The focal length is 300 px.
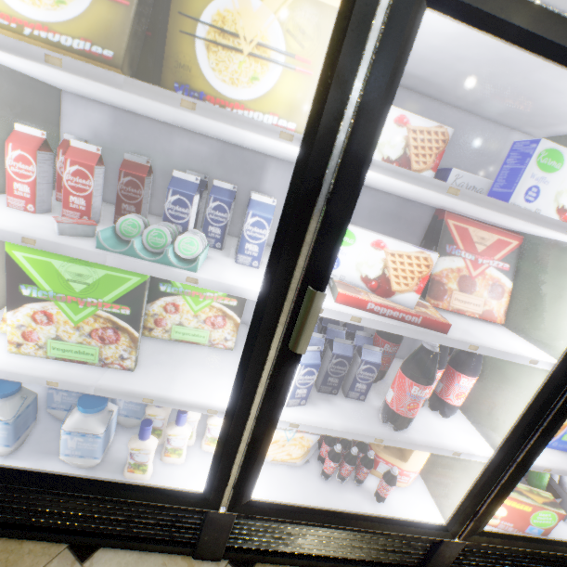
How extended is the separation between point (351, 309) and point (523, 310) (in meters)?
0.83

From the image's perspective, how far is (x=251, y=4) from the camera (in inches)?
28.5

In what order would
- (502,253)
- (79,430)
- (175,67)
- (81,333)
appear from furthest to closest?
(502,253), (79,430), (81,333), (175,67)

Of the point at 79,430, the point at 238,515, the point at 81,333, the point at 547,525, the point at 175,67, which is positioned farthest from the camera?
the point at 547,525

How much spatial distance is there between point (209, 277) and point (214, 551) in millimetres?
1160

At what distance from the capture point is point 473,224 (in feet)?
4.08

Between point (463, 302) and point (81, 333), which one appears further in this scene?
point (463, 302)

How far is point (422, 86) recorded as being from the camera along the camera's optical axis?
1200 mm

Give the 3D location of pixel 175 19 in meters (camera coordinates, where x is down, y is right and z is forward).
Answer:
(-0.65, -0.26, 0.73)

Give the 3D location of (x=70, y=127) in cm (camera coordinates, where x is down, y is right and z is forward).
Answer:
(-65, -89, 123)

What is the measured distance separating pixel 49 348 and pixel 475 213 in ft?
5.14

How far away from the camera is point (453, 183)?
108cm

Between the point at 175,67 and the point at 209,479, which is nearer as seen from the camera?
the point at 175,67

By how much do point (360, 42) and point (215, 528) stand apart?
1.62 meters

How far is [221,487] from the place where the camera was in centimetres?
108

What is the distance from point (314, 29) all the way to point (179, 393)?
44.8 inches

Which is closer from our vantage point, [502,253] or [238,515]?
[238,515]

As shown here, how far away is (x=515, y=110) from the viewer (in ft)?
3.83

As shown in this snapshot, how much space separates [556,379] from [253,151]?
1.42 m

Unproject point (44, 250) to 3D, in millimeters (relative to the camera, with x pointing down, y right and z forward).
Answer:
(-88, -635, 784)

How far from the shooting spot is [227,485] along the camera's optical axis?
1.08m

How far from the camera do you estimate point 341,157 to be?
0.72 m

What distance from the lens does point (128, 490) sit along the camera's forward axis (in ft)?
3.45
